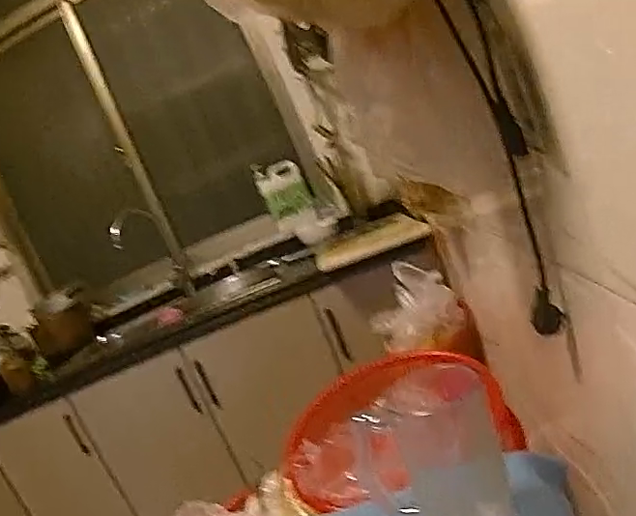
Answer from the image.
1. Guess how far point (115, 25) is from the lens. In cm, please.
It's roughly 198.2 centimetres from the lens.
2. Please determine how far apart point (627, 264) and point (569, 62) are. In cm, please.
Roughly 16.3 centimetres in a straight line.
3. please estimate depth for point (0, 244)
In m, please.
Its depth is about 1.991 metres.
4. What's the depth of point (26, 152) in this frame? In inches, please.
About 80.2 inches.
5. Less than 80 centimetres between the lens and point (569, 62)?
yes
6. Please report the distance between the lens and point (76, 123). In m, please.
Depth: 2.029 metres.
